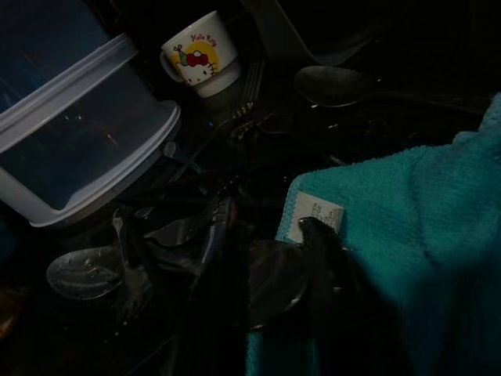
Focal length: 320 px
In the actual world, the white cartoon-print ceramic mug at (199, 56) is how far from the white care label at (306, 205)?
A: 153 mm B: 687 mm C: 324 mm
C: 324 mm
The metal spoon bowl at (333, 84) is how far from the camera?
A: 241 mm B: 501 mm
A: 241 mm
which one is more distant the teal terry cloth at (415, 251) or the white cartoon-print ceramic mug at (199, 56)
A: the white cartoon-print ceramic mug B: the teal terry cloth
A: the white cartoon-print ceramic mug
What's the physical length of the metal spoon bowl at (333, 84)?
A: 133 mm B: 62 mm C: 285 mm D: 29 mm
B: 62 mm
